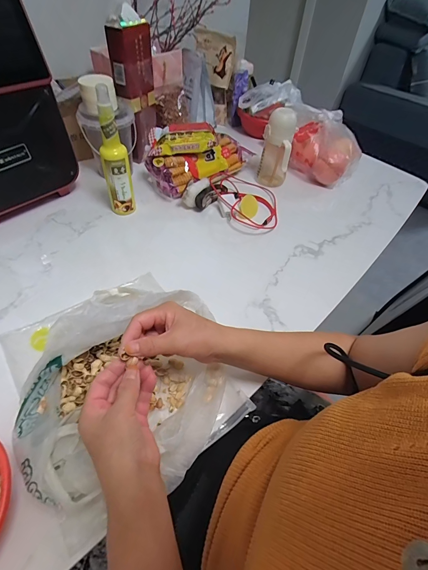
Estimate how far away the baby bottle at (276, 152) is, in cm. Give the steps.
Endpoints: (285, 107), (268, 187)
Physical size: about 19.9 cm
Size in pixels = sqrt((285 - 268)^2 + (187 - 107)^2) = 82 px
Focal length: about 300 px
Distance = focal length * physical size / size in pixels = 300 * 19.9 / 82 = 72.8 cm
